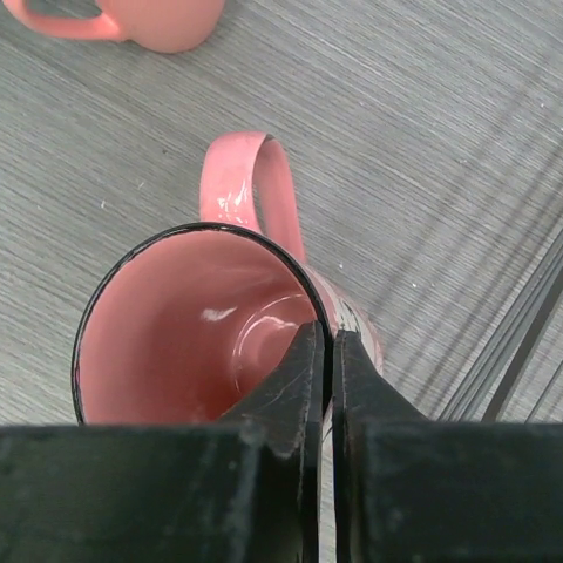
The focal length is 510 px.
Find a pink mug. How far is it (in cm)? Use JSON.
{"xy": [173, 28], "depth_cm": 26.5}
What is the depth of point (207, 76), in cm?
29.8
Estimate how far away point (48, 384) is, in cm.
26.1
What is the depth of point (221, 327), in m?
0.198
